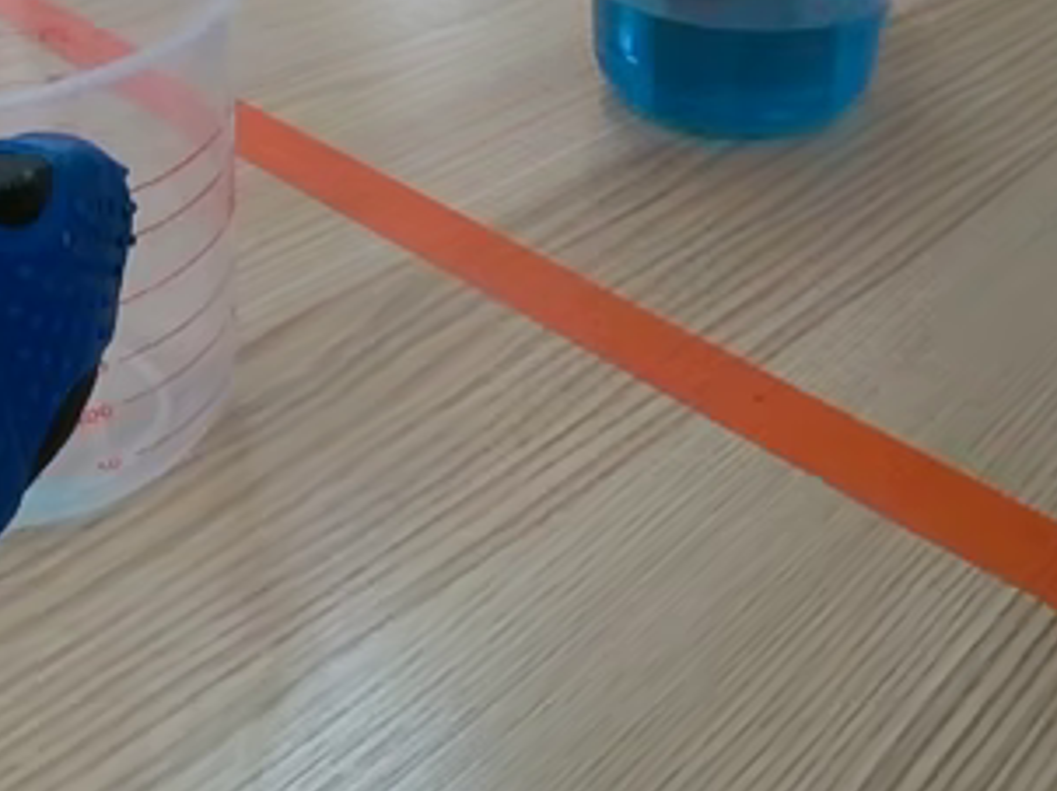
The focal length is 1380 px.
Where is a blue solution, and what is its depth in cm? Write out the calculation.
Location: (771, 54)
Edge pixels: (596, 32), (876, 49)
Span in pixels = sqrt((876 - 596)^2 + (49 - 32)^2) = 281 px
Physical span: about 7.2 cm
Distance = focal length * physical span / span in pixels = 1380 * 7.2 / 281 = 35.4 cm
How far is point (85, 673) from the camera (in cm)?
20.6
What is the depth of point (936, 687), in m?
0.205
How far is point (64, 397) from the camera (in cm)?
10.7
